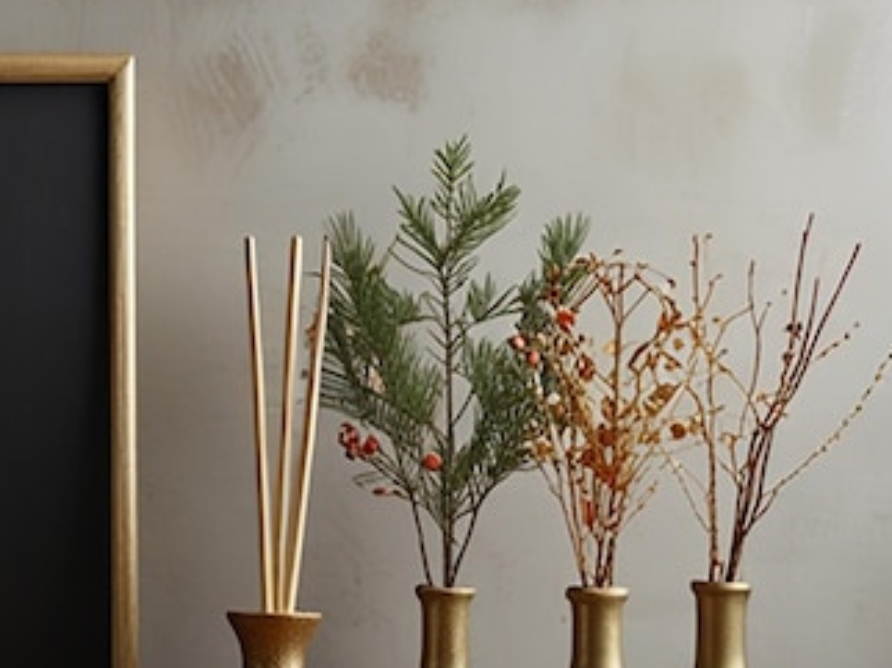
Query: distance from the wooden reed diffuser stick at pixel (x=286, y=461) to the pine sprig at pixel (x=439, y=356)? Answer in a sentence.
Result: The pine sprig at pixel (x=439, y=356) lies at a distance from the wooden reed diffuser stick at pixel (x=286, y=461) of about 0.15 m.
